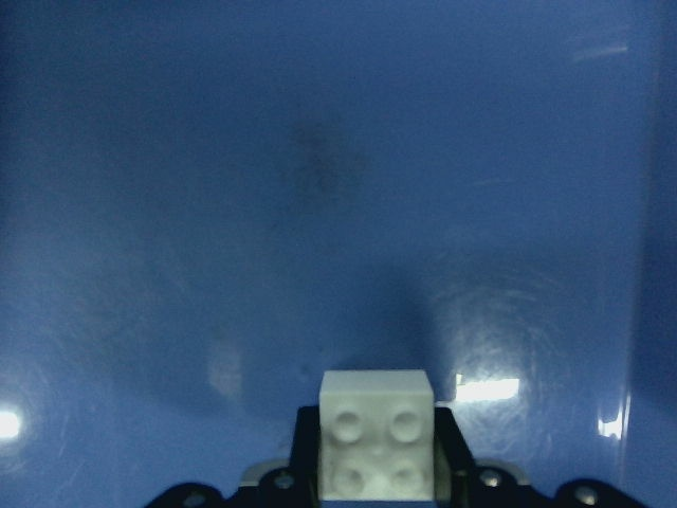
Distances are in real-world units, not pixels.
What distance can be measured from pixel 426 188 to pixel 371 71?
0.134ft

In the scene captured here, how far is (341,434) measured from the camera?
13.7 centimetres

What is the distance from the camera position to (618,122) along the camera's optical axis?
0.526 ft

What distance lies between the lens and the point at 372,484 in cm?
13.8

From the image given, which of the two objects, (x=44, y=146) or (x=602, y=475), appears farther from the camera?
(x=602, y=475)

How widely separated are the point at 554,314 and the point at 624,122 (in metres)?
0.067

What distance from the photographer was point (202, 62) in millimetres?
152

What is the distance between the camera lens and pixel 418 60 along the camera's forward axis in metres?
0.155

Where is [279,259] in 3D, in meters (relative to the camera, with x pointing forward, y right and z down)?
(0.159, -0.020, 0.001)

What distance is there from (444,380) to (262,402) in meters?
0.061

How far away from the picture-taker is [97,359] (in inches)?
6.25

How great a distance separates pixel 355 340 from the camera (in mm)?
163

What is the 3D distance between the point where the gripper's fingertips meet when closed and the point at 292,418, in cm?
2.9

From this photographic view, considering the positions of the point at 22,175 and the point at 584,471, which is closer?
the point at 22,175

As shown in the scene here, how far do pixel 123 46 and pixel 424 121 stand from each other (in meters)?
0.096

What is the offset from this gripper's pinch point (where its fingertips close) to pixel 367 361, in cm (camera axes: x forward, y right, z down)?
(0.3, -0.4, -2.2)

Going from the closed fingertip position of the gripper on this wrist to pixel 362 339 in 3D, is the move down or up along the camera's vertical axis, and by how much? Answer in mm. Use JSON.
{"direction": "up", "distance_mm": 30}

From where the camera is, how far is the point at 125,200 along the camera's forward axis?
154 millimetres

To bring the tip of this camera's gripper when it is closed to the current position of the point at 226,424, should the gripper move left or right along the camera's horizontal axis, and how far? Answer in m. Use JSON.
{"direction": "left", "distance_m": 0.050}

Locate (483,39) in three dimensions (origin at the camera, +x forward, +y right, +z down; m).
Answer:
(0.156, 0.045, -0.069)

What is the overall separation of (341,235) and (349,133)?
32 millimetres

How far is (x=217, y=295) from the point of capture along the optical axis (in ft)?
0.521

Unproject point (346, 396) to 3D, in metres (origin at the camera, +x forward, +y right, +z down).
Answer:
(0.139, 0.001, 0.040)

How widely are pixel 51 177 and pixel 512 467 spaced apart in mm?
158

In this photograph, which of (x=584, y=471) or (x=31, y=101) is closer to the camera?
(x=31, y=101)
